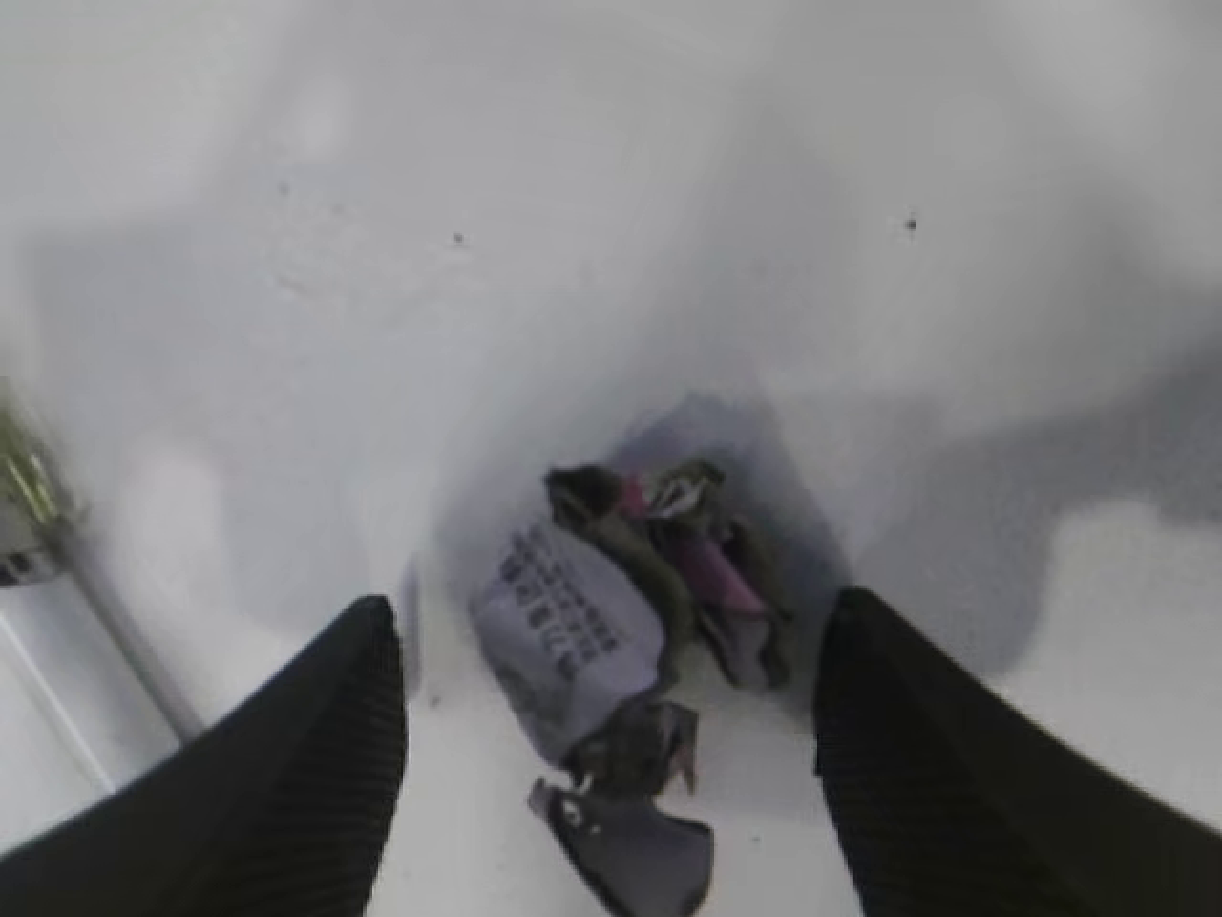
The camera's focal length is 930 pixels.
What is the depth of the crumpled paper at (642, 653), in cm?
10.0
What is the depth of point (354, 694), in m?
0.097
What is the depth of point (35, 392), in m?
0.123
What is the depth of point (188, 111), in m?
0.113
